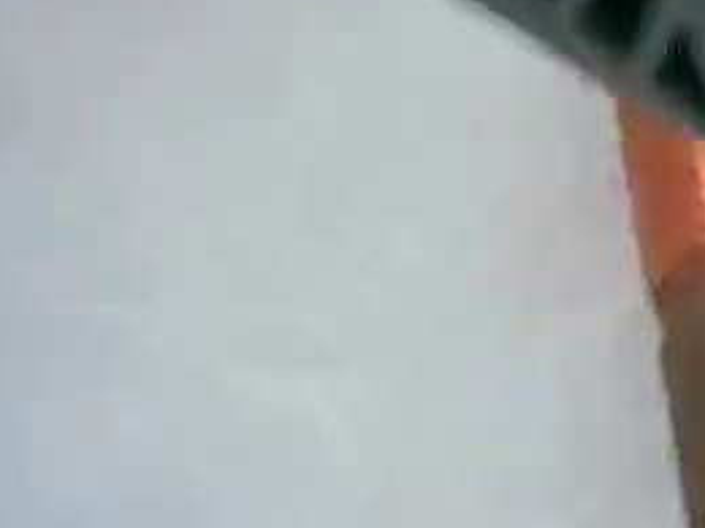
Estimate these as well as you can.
1. Give the depth of the surface at 361,377 relative to the camera.
a) 17.1 cm b) 116.8 cm c) 61.6 cm d) 32.5 cm
a
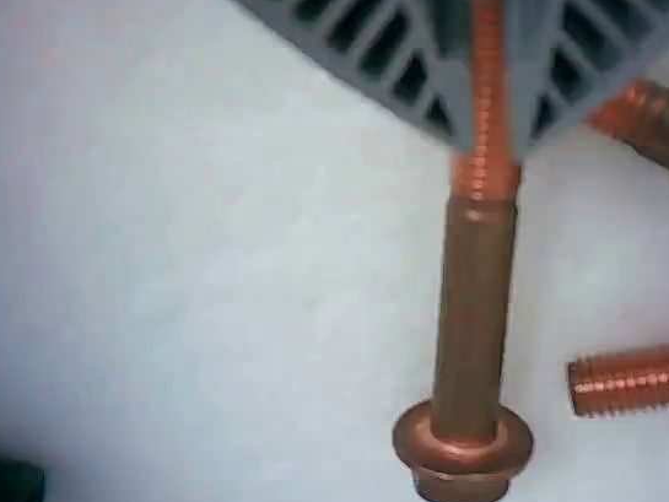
2. Give the depth of the surface at 249,436 relative to the camera.
a) 7.4 cm b) 14.7 cm c) 1.9 cm d) 3.7 cm
b
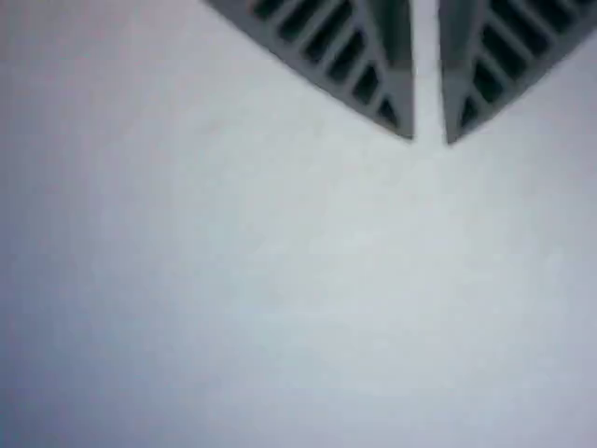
3. Give the depth of the white paper seen at 280,300 relative to the camera.
a) 29.5 cm b) 18.0 cm
b
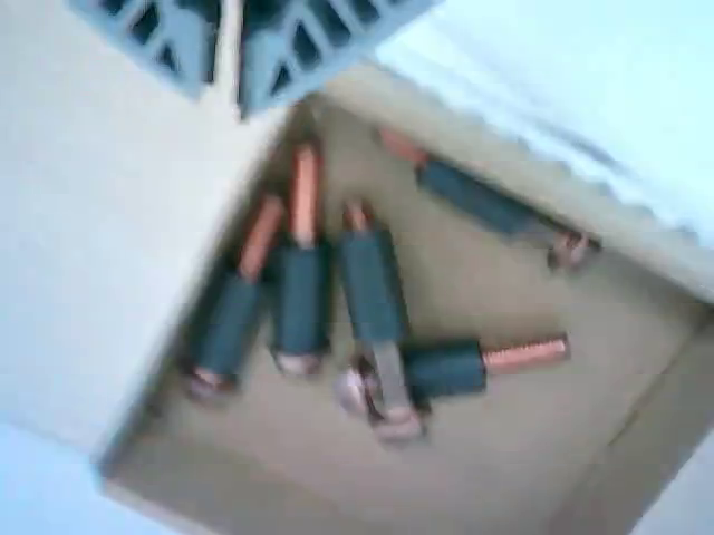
4. Give the depth of the surface at 89,494 relative to the camera.
a) 18.1 cm b) 50.8 cm c) 30.3 cm d) 85.0 cm
c
